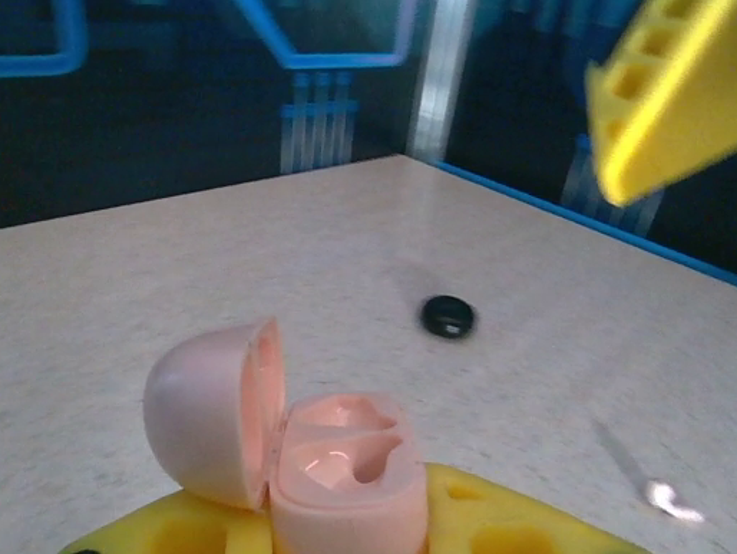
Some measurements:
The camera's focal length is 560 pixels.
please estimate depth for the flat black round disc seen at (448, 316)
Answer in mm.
462
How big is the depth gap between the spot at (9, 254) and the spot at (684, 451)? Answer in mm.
105
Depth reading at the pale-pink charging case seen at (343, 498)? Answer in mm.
63
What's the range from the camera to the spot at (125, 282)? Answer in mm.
478
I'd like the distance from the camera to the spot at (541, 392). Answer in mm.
421
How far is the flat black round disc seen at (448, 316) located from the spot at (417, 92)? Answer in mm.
549
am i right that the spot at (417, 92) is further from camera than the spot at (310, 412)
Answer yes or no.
Yes
